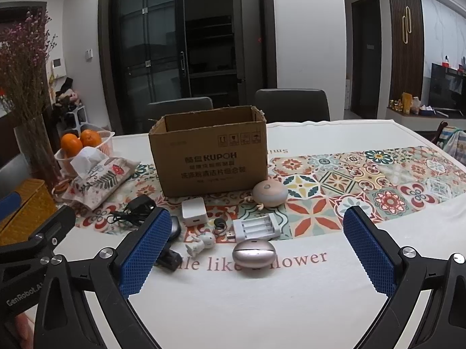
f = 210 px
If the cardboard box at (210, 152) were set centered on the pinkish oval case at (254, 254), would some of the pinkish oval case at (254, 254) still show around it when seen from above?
no

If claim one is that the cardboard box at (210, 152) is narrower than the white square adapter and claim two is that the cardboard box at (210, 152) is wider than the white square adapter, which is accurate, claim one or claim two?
claim two

